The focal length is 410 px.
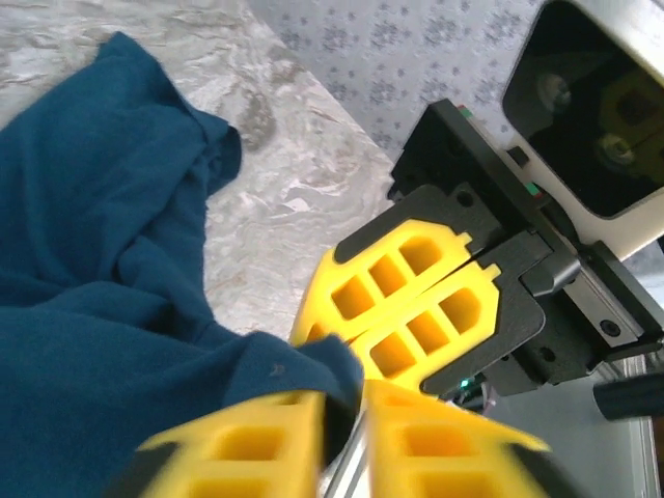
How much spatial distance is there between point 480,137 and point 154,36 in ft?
1.590

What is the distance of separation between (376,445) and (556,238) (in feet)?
0.287

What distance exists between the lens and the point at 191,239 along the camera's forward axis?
1.203 ft

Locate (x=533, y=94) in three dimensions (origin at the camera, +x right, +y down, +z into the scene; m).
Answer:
(0.050, -0.039, 0.103)

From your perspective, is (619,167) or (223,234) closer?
(619,167)

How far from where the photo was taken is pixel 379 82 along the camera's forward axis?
2.202 feet

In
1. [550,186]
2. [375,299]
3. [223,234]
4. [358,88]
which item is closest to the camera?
[375,299]

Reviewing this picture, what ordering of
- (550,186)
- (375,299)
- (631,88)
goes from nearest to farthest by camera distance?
(631,88) < (375,299) < (550,186)

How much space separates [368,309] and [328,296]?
0.012 metres

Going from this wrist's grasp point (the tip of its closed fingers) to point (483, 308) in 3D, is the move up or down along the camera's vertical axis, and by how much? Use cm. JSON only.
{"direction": "up", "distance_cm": 1.9}

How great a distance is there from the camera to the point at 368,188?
0.597 meters

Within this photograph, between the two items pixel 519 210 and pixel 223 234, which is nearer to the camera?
pixel 519 210

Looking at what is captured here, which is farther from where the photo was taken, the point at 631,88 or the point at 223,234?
the point at 223,234

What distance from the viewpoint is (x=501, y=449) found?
6.1 cm

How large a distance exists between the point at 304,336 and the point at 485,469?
6.4 centimetres

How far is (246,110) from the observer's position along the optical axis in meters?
0.516

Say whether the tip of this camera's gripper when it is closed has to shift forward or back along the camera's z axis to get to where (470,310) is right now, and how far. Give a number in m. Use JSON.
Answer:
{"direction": "forward", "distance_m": 0.022}

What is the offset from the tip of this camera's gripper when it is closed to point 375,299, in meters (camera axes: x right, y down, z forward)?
(0.009, -0.021, 0.021)

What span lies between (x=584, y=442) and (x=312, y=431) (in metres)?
0.748

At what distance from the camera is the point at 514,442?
0.208 ft

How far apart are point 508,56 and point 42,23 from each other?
1.840 feet

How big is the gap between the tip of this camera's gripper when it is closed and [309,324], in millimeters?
27

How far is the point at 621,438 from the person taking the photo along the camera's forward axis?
712 mm

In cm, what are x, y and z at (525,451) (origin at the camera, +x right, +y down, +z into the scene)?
(2.9, 3.1, 6.1)

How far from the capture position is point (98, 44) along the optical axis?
0.427m

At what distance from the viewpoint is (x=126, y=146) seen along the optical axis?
1.194 ft

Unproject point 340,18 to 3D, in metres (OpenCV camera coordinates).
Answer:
(0.006, -0.366, 0.639)
